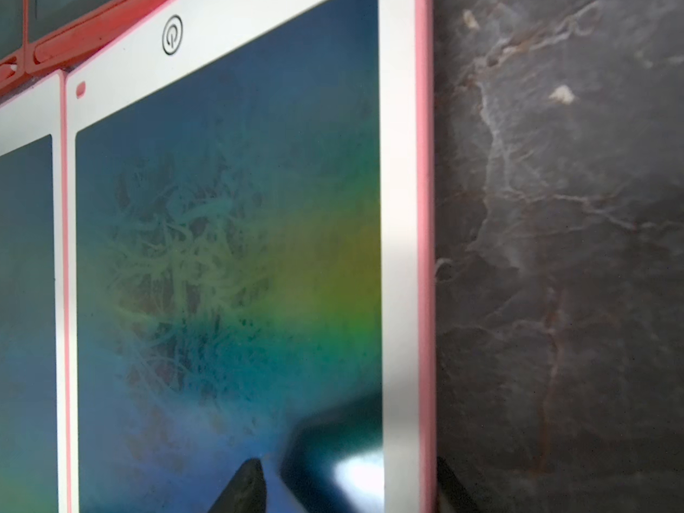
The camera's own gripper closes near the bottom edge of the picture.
Query: How far forward must the end effector still travel before its fingertips draw even with the tablet at [252, 267] (millimetres)? Leave out the unit.
Result: 40
Query: on the wrist cam picture how far up or down is the tablet at [252, 267] from where the fingers aim
[millimetres]
Result: 41 up
Query: How far left or right of the fingertips is the tablet at [252, 267] (millimetres)?
Result: 30 to the left
